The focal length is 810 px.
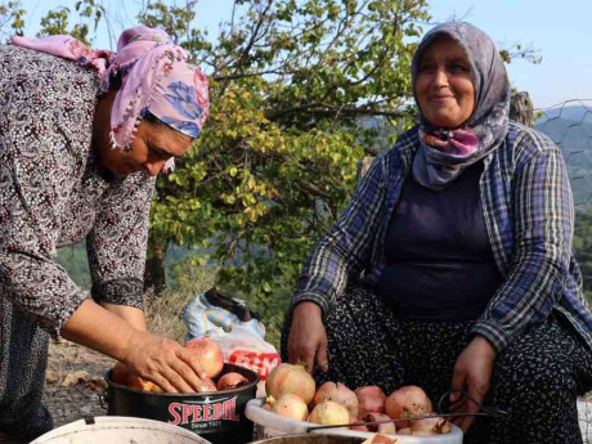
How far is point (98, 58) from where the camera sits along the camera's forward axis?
2426mm

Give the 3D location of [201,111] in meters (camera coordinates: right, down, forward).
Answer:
(-0.27, -0.32, 2.31)

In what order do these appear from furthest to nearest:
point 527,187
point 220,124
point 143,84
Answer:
1. point 220,124
2. point 527,187
3. point 143,84

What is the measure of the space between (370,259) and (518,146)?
0.70 m

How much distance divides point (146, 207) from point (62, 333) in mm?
780

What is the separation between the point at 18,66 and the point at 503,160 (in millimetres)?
1621

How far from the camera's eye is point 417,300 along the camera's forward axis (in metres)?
2.87

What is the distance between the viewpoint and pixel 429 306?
2.85 meters

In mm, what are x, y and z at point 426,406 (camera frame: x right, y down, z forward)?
(393, 555, 2448)

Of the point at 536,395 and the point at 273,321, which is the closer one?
the point at 536,395

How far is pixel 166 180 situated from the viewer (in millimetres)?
6445

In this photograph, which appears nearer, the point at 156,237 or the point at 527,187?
the point at 527,187

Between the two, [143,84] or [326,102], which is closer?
[143,84]

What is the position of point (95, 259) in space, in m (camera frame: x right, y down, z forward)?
(-0.73, 0.14, 2.94)

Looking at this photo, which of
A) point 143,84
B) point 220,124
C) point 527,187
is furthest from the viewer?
point 220,124

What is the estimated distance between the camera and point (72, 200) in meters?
2.55

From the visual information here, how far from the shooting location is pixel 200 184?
6420 mm

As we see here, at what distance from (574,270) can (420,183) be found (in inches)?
24.3

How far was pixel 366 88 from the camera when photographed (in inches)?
256

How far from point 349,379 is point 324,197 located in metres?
3.58

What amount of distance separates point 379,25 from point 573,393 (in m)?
4.45

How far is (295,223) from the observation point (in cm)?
649

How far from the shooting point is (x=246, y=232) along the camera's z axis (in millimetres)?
6463
